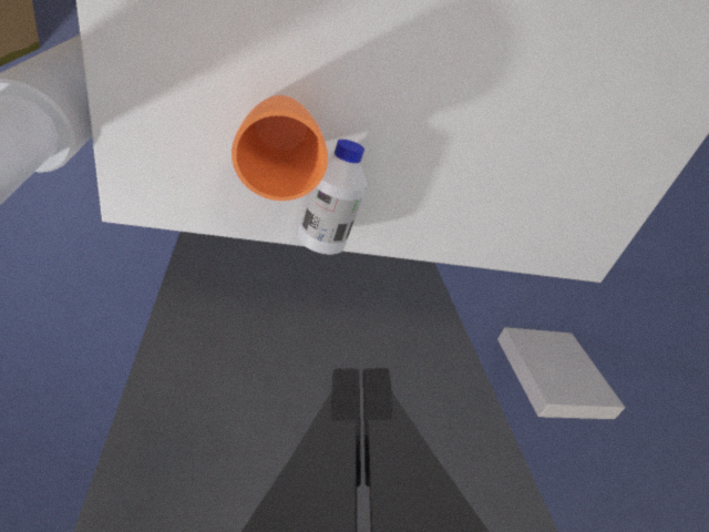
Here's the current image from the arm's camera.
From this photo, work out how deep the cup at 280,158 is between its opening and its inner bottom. 8.3 cm
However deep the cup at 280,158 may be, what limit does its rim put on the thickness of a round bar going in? 7.7 cm
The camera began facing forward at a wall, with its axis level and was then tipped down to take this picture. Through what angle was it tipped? 52 deg
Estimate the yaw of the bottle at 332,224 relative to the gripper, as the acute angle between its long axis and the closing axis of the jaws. 72 deg
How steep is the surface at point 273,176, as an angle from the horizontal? 83 deg
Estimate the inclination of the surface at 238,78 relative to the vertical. 90 deg
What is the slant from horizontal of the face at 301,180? 85 deg
